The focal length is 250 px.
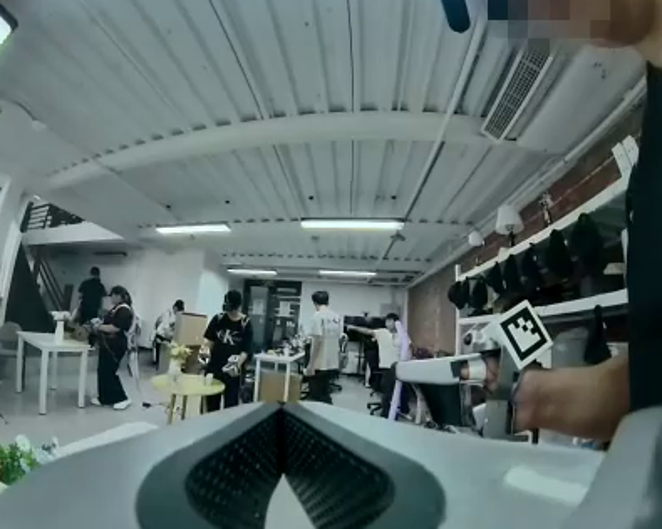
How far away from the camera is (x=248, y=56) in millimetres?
1323

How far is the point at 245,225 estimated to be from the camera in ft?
12.63

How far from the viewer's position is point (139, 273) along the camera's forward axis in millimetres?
4104

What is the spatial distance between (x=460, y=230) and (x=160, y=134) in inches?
160.43

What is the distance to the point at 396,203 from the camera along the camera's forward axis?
10.710 ft

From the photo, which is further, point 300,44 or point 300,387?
point 300,387

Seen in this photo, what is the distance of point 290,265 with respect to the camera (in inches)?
190.93

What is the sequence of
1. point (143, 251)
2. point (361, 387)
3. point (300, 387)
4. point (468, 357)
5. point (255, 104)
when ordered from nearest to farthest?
1. point (468, 357)
2. point (255, 104)
3. point (300, 387)
4. point (143, 251)
5. point (361, 387)

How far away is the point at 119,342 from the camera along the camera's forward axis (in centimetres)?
211.2

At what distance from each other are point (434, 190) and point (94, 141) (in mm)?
3789

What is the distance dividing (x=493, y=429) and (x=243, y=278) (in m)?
4.99

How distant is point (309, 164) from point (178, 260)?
10.848 ft

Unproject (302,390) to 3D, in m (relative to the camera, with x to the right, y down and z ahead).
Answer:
(-0.405, 2.051, 3.813)

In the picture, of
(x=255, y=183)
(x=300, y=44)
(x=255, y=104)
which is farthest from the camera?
(x=255, y=183)

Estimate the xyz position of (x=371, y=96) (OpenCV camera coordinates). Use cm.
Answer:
(33.6, -123.4, 171.9)

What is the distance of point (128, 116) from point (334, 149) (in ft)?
6.23

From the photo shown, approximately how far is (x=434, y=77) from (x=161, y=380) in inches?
115.35

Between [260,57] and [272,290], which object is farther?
[272,290]

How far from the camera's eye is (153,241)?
4088mm

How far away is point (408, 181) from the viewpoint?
9.098ft

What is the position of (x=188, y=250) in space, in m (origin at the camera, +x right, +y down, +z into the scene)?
(-2.678, -0.297, 4.299)

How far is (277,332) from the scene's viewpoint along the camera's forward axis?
4.65 metres

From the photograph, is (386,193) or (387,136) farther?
(386,193)
